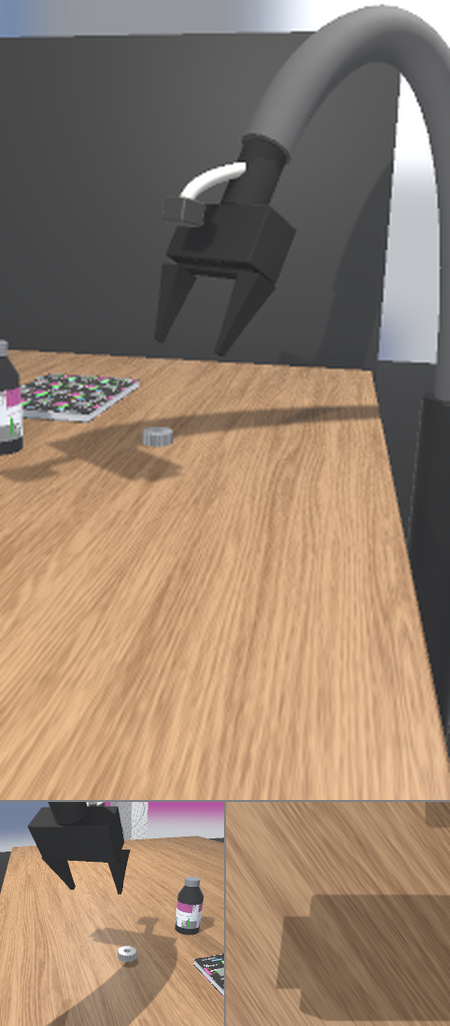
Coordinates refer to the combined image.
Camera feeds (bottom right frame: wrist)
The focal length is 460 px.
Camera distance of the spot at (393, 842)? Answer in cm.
25.8 cm or so.
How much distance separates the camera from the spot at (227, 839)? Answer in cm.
I'd say 25.9 cm.
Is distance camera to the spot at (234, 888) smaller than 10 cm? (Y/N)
N
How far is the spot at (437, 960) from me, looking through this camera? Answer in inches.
The camera is 9.5 in from the spot at (437, 960).
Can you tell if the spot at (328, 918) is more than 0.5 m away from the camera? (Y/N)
N
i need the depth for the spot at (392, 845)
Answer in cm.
The depth is 25.8 cm.
